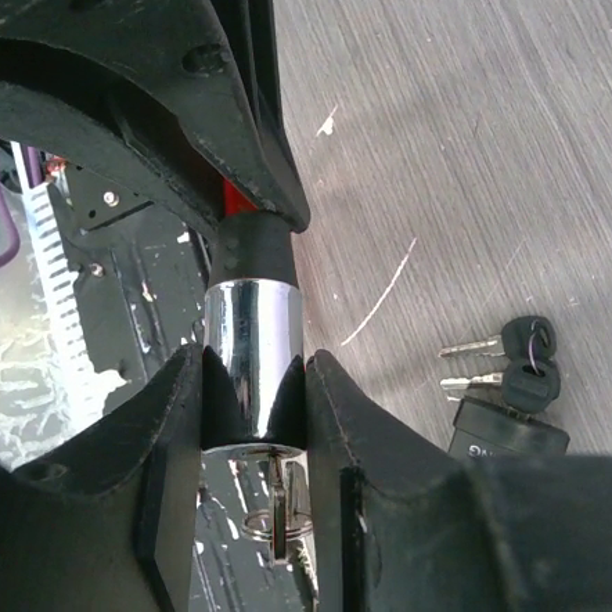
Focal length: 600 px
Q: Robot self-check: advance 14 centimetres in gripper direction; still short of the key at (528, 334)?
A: No.
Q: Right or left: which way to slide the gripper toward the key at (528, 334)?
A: right
